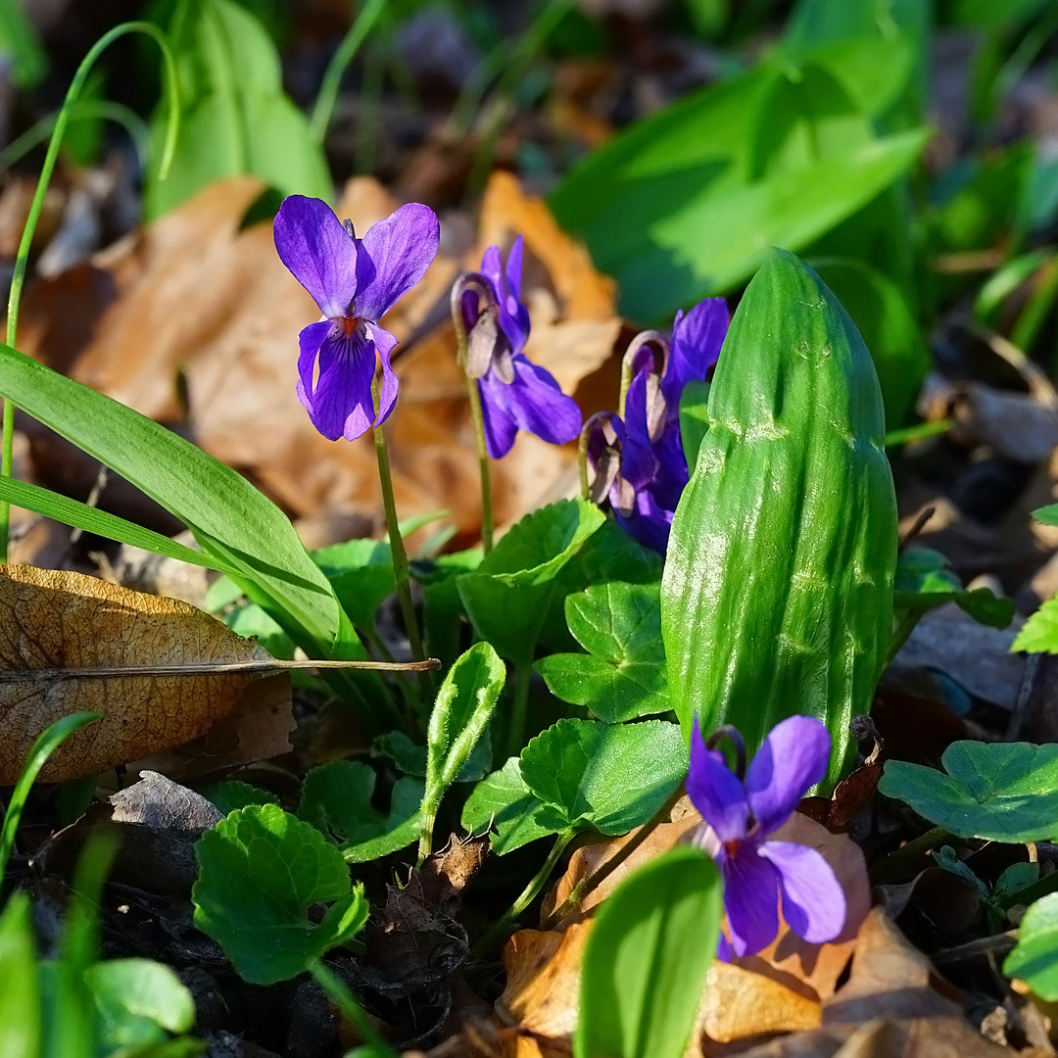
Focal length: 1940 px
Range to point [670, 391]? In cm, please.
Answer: 18.1 centimeters from the camera.
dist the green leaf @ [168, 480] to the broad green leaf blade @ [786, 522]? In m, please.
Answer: It comes to 0.053 meters.
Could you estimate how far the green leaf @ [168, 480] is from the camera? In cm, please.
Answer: Around 16.9 centimeters.
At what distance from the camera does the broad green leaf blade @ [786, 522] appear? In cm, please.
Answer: About 16.1 centimeters from the camera.
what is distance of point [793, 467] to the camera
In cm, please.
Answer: I'd estimate 16.1 centimeters.
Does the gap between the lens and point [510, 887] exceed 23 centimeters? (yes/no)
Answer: no
